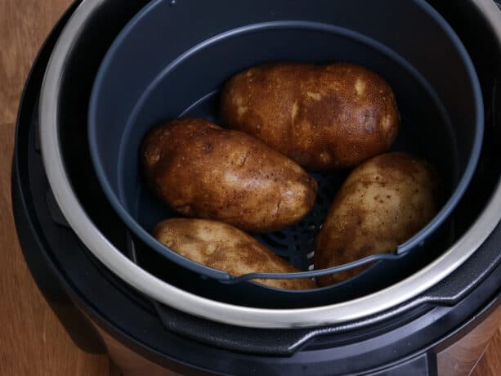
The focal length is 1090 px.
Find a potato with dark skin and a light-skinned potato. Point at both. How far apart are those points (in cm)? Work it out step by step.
Potato with dark skin: pixel (314, 112), depth ≈ 63.7 cm
Light-skinned potato: pixel (226, 249), depth ≈ 58.9 cm
Gap across the image ≈ 9.0 cm
Depth gap = 63.7 - 58.9 = 4.8 cm
Straight-line distance = sqrt(gap across the image^2 + depth gap^2) = sqrt(9.0^2 + 4.8^2) = 10.2 cm
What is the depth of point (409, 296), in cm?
52.1
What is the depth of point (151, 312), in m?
0.540
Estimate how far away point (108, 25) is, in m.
0.623
